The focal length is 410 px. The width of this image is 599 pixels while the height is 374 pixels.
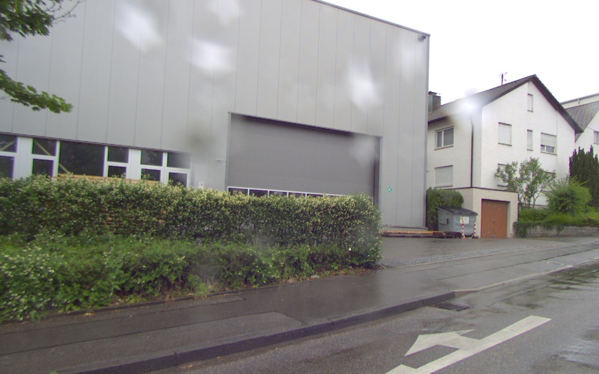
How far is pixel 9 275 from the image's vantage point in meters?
5.00

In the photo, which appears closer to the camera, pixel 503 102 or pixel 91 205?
pixel 91 205

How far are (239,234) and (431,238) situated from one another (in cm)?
1298

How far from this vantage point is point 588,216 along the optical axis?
21.6 meters

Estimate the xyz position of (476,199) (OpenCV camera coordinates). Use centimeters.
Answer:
(981, 69, 2259)

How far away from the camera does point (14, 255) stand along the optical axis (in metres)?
5.48

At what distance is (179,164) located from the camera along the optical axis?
55.2 ft

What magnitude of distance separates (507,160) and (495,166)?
1220 mm

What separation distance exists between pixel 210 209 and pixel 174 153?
32.3 ft

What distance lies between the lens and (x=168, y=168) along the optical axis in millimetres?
16648

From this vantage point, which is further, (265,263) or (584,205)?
(584,205)

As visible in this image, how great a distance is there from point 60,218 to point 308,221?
4525 mm

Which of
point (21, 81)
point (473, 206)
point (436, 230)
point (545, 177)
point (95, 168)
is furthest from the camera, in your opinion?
point (545, 177)

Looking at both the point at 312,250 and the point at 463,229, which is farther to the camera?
the point at 463,229

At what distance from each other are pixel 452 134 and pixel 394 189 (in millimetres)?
11067

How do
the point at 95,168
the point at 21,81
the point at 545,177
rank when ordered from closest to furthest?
1. the point at 21,81
2. the point at 95,168
3. the point at 545,177

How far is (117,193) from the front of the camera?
7.07 metres

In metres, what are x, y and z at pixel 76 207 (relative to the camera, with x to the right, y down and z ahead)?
(-3.75, 0.33, 6.82)

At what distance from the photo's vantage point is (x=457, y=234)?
66.5 feet

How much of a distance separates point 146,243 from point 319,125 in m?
13.8

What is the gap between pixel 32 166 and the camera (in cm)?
1460

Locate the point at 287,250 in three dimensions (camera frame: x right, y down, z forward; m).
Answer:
(-0.23, 1.15, 7.63)

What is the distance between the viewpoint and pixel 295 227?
28.0ft
